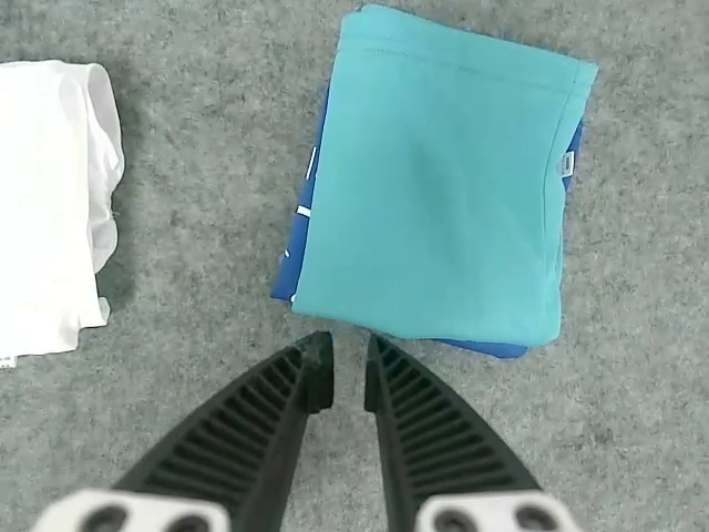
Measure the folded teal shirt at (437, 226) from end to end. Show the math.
Physical size ~ 16.8 cm
Opposite edges: (408, 338), (487, 37)
Apparent size = sqrt((487 - 408)**2 + (338 - 37)**2) = 311 px
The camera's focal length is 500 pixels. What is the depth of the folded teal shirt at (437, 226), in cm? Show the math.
Depth = focal length * physical size / apparent size = 500 * 16.8 / 311 = 27.0 cm
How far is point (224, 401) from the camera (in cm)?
10.1
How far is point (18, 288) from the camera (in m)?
0.27
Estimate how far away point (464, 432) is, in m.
0.09
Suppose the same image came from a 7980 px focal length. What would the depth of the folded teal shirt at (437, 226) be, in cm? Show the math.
Depth = focal length * physical size / apparent size = 7980 * 16.8 / 311 = 431.1 cm
